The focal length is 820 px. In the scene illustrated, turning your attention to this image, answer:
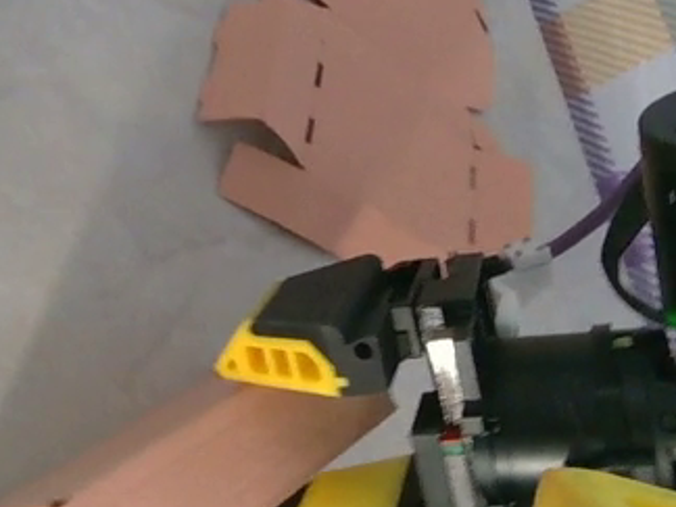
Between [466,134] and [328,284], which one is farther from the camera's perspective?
[466,134]

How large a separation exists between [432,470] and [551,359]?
1.97 inches

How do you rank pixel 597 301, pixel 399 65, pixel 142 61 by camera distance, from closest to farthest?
pixel 142 61 → pixel 399 65 → pixel 597 301

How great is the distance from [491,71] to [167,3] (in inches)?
12.02

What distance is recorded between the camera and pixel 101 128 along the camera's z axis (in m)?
0.416

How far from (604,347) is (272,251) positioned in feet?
0.780

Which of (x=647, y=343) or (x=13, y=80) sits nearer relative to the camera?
(x=647, y=343)

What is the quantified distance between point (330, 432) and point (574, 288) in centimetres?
40.2

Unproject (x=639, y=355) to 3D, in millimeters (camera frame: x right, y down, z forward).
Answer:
(89, 30, 259)

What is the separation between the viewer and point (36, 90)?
39.7 centimetres

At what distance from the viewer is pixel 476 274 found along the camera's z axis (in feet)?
0.915

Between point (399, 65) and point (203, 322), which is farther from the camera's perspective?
point (399, 65)

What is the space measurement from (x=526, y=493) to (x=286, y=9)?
344mm

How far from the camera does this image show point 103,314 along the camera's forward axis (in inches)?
15.12

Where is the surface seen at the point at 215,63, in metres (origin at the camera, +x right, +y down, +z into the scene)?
(-0.073, -0.114, 0.482)

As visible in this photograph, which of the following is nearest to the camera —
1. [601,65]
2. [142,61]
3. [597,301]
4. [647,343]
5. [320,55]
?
[647,343]

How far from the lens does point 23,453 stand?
13.33 inches

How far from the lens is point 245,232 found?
1.508 ft

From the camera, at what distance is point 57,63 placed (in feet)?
1.346

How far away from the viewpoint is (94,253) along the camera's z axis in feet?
1.285

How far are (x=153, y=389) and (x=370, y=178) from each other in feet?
0.666

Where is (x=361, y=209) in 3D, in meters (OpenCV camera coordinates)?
(0.013, -0.027, 0.504)

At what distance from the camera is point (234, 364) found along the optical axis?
0.967 ft
